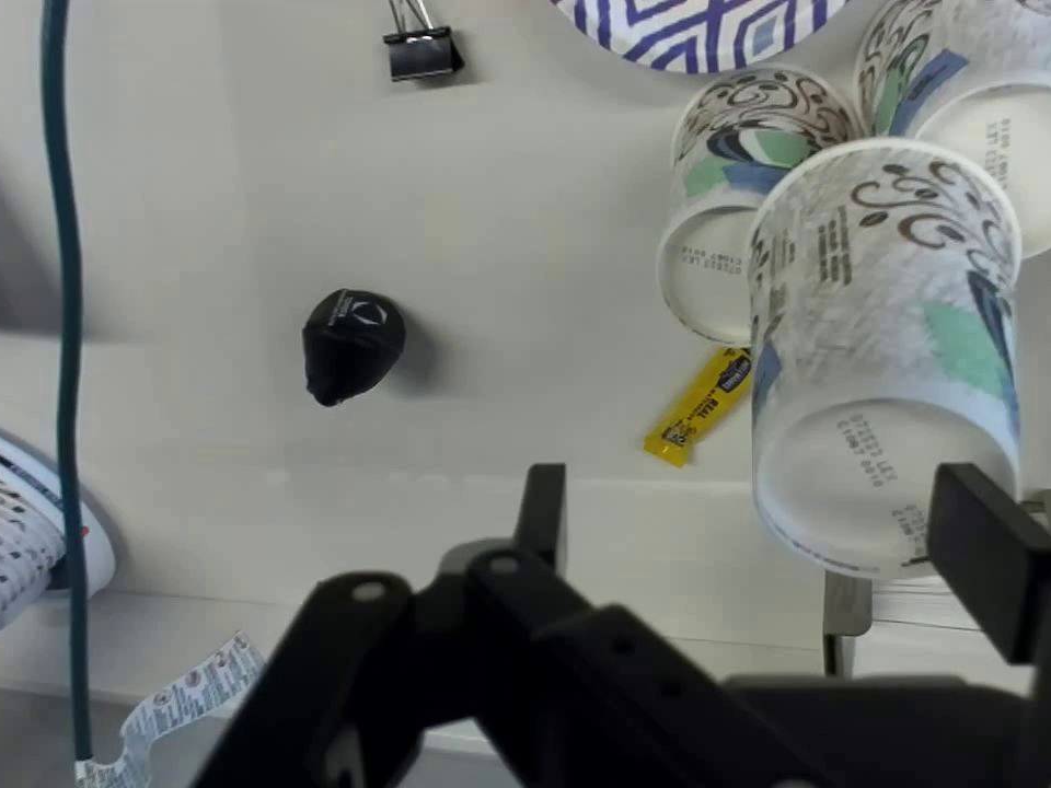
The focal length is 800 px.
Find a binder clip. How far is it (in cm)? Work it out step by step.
Pixel: (422, 47)
Endpoints: (386, 41), (450, 33)
Span in pixels = sqrt((450 - 386)^2 + (41 - 33)^2) = 64 px
Actual span ≈ 3.1 cm
Depth = focal length * actual span / span in pixels = 800 * 3.1 / 64 = 38.8 cm
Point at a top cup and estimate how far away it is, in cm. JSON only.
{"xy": [977, 83], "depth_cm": 23.8}
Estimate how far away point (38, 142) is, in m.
0.476
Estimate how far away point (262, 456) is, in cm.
60.5
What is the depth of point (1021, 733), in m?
0.078
